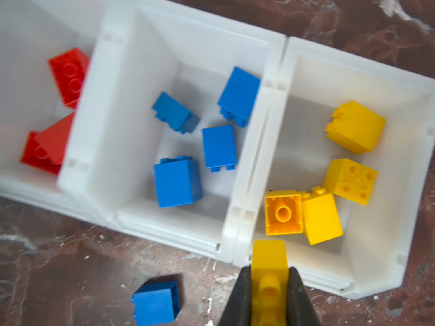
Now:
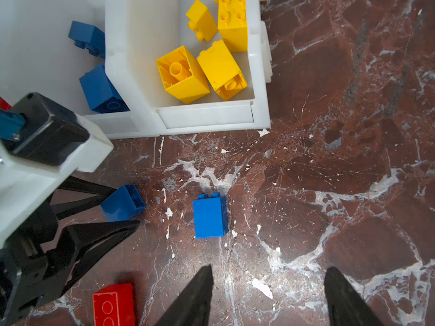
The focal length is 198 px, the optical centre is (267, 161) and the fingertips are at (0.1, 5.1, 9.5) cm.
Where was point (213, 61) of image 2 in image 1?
[319, 214]
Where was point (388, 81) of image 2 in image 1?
out of view
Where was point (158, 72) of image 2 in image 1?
[262, 209]
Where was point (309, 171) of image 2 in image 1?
out of view
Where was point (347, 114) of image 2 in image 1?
[413, 289]
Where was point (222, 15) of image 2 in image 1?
[345, 185]
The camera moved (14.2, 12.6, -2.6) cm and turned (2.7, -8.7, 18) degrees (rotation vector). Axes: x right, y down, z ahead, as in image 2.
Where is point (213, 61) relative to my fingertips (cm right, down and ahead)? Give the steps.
Match in image 1: (319, 214)
Lens distortion: small
Without the rotation = (319, 214) rotated by (-2.7, 8.7, -18) degrees = (370, 202)
Shift in x = 370 − 213 = 157 px
Pixels from centre = 370 − 267 = 103 px
Depth = (focal length × move right − pixels from centre × move ahead) / shift = (198 × 14.2 − 103 × (-2.6)) / 157 = (2811.6 − (-267.8)) / 157 = 3079.4 / 157 = 19.6 cm
Right of the camera ≈ -5.3 cm
Down from the camera ≈ -9.3 cm
Offset = (right, down, depth) − fingertips = (-5.3, -9.3, 19.6) − (0.1, 5.1, 9.5) = (-5.4, -14.4, 10.1) cm
Would the fingertips close on that exact spot? no
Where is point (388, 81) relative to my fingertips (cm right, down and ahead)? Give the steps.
Match in image 1: out of view, so can't triangulate
Estimated depth ≈ 20.3 cm
Right of the camera ≈ 12.5 cm
Down from the camera ≈ -7.7 cm
Offset = (right, down, depth) − fingertips = (12.5, -7.7, 20.3) − (0.1, 5.1, 9.5) = (12.4, -12.8, 10.8) cm
Would the fingertips close on that exact spot? no
